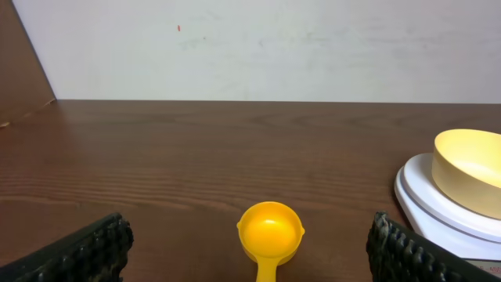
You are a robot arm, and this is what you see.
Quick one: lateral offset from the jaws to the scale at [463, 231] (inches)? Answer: For the scale at [463, 231]: 8.5 in to the right.
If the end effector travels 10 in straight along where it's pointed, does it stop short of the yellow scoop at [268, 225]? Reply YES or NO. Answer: NO
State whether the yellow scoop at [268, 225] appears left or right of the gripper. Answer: It's right for the yellow scoop at [268, 225].
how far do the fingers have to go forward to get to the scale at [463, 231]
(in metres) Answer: Something like 0.120 m.
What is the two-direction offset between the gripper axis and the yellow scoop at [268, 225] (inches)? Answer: In the end effector's frame, pointing the fingers straight at the yellow scoop at [268, 225] calls for a shift of 0.7 in to the right and 5.6 in down.
